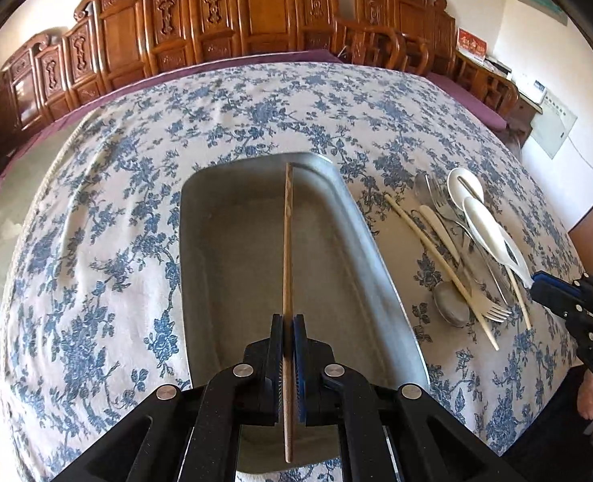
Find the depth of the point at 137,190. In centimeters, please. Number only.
24.6
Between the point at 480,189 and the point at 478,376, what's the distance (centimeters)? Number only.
22.4
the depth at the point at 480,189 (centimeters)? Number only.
25.0
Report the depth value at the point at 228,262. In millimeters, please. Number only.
199
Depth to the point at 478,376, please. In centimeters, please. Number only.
15.0
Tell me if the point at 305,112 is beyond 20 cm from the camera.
yes
